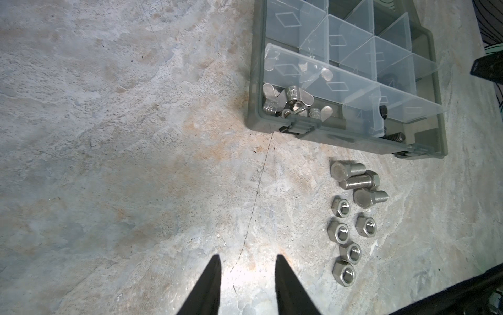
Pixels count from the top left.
(1) If a tool sits on the left side of the gripped nut near [365, 223] in the camera's view and pushes it sideways, will the gripped nut near [365, 223] move away from the gripper?
Solution: yes
(2) Relative to the gripped nut near [365, 223], is the camera's pointing error a rightward one?
Solution: no
